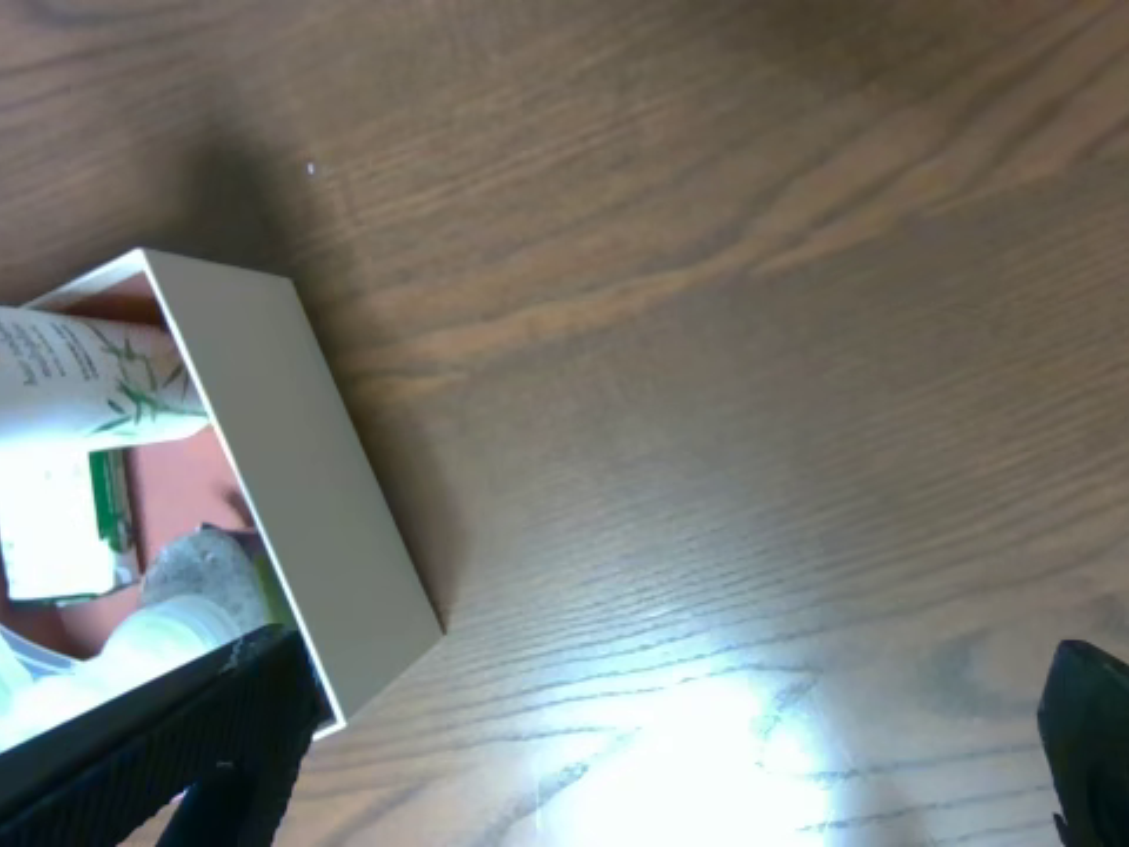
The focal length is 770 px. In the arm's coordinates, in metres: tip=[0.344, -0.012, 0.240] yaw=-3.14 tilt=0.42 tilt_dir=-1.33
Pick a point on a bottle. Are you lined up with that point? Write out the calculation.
Bottle: at (43, 379)
Spot straight below the gripper: (727, 486)
Gap right in the image ≈ -0.226 m
Gap up in the image ≈ 0.043 m
Image right, in the arm's axes = (cos(yaw), sin(yaw)) = (cos(-3.14), sin(-3.14)) = (-1.000, -0.002)
Image up, in the arm's axes = (-sin(yaw), cos(yaw)) = (0.002, -1.000)
Move = gap right * image right + gap up * image up = -0.226 * (-1.000, -0.002) + 0.043 * (0.002, -1.000) = (0.226, -0.043) m
Target = tip + move = (0.344, -0.012) + (0.226, -0.043) = (0.570, -0.055) m
Length of the move = sqrt(0.226^2 + (-0.043)^2) = 0.230 m
Lined up (within 0.02 m)? 0.230 >= 0.02, so no
